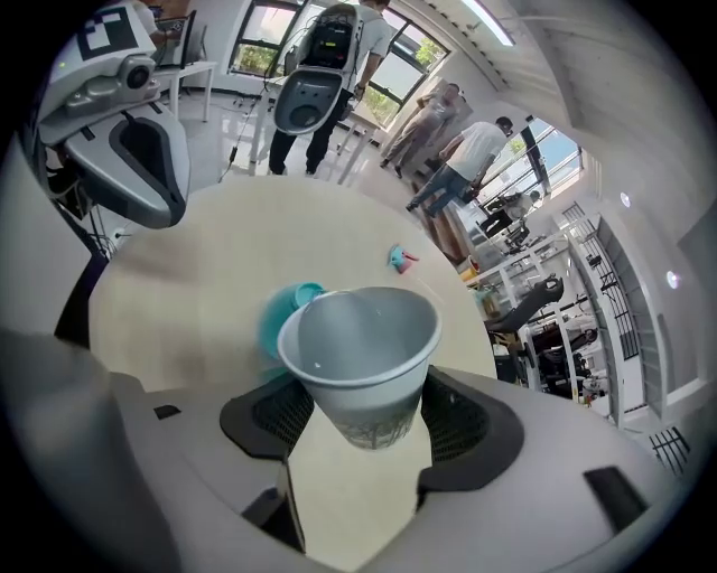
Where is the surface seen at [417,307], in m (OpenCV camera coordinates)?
(0.028, 0.011, 0.089)

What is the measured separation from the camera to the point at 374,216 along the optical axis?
1.467ft

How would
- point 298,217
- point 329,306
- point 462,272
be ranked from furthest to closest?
point 462,272, point 298,217, point 329,306

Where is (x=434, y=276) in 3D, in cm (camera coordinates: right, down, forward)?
(20.3, -2.7, 47.9)

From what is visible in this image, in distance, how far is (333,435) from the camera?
0.186m

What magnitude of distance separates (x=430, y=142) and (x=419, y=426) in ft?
13.726

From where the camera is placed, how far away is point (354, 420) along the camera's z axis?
0.067 m

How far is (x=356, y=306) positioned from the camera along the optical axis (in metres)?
0.101

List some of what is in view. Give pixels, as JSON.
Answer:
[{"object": "grey paper cup", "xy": [359, 355]}]

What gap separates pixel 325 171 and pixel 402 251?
1951 mm

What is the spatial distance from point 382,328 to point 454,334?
412mm

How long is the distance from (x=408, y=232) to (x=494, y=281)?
6.384ft

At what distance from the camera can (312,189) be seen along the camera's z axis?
0.366m

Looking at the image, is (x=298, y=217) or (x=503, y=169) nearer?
(x=298, y=217)

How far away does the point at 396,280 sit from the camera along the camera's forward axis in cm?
38.2

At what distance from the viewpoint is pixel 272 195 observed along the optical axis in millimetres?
300

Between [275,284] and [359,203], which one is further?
[359,203]

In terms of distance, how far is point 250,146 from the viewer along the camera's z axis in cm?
134.3
